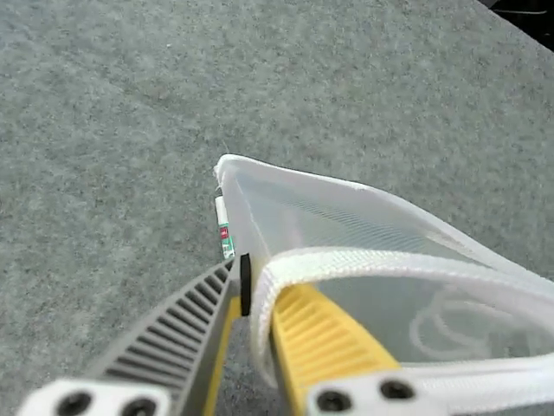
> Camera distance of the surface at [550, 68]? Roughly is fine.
18 inches.
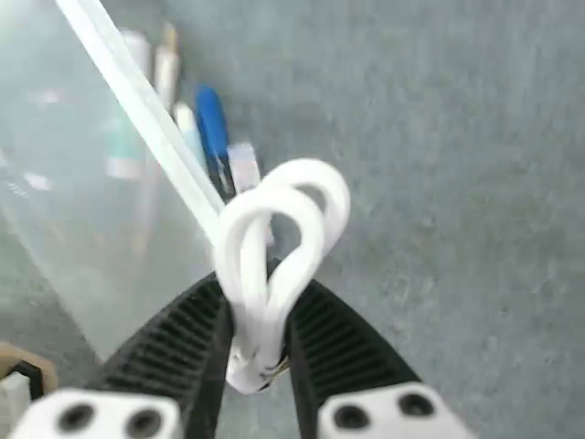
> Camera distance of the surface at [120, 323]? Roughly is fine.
11 inches.
